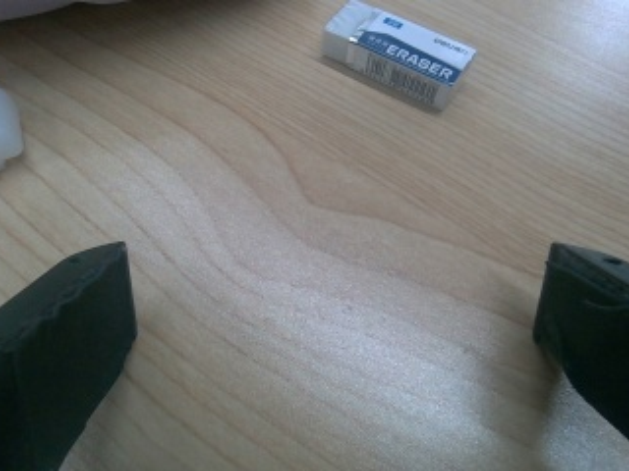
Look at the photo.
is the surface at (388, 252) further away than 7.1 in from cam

no

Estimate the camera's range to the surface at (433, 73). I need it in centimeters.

It's about 12.1 cm away.

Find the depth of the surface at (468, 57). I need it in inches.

Roughly 4.9 in.

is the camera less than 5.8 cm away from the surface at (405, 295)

no

